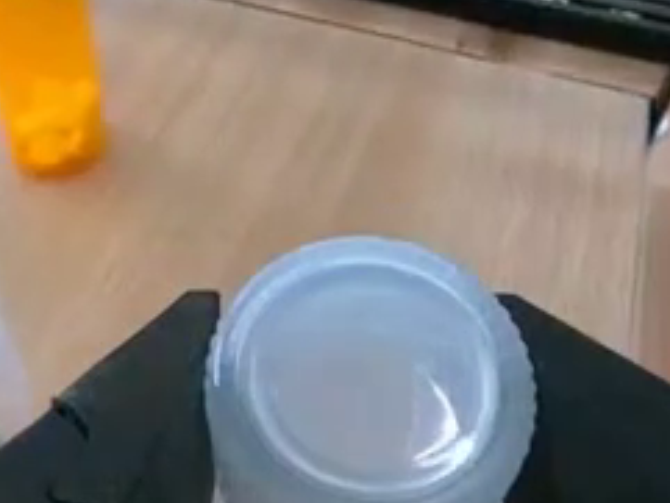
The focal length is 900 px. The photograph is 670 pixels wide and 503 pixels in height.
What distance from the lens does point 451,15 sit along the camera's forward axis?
1.507 feet

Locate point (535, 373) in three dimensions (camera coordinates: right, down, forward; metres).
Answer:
(0.019, 0.012, 0.089)

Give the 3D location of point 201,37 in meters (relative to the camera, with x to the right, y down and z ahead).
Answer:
(-0.033, -0.053, 0.218)

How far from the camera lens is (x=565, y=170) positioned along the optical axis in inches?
7.88

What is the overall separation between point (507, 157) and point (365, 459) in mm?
128

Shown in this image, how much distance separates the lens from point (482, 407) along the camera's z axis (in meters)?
0.09

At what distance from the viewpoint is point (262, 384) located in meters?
0.09

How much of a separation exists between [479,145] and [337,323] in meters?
0.12

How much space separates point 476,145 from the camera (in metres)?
0.20

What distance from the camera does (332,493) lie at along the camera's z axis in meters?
0.08

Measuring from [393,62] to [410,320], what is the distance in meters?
0.14

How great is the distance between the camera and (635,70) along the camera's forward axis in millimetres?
443

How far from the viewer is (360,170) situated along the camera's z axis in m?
0.20

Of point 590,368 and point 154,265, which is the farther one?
point 154,265

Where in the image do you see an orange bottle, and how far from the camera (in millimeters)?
(26, 26), 169 millimeters

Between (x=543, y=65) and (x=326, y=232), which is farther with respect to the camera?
(x=543, y=65)

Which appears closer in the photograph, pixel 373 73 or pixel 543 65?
pixel 373 73

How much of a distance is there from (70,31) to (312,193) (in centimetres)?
5.9
